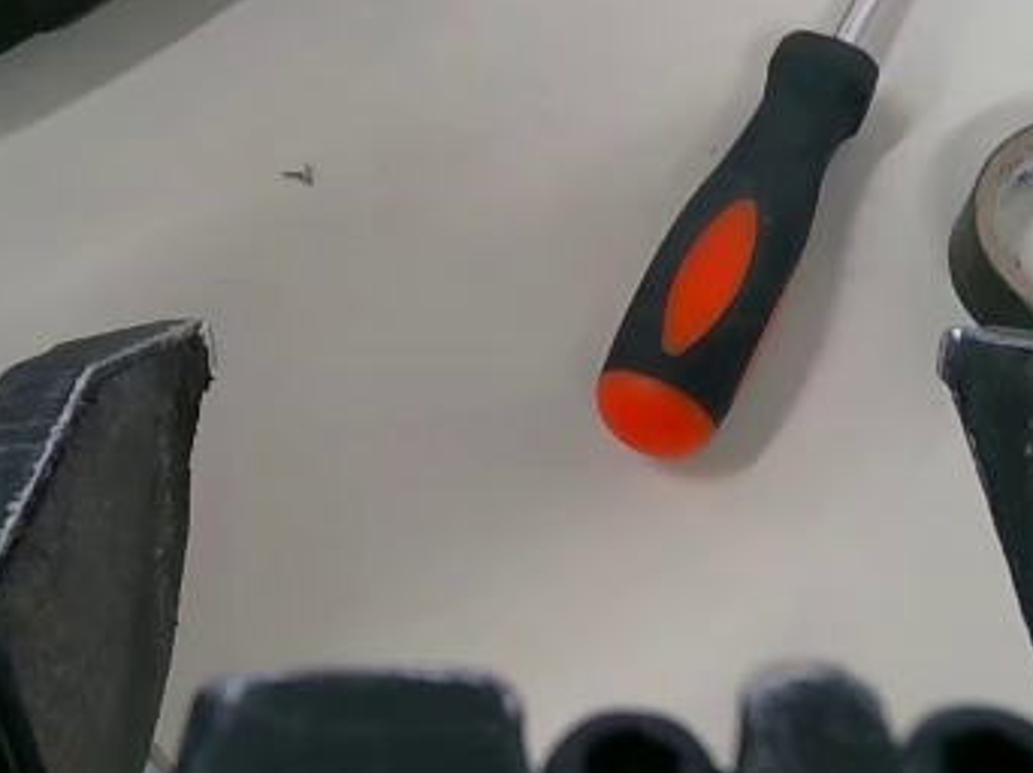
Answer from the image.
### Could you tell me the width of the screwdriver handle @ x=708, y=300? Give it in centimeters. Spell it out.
Two centimetres.

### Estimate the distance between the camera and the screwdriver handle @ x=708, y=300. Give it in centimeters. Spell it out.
Twenty-one centimetres.

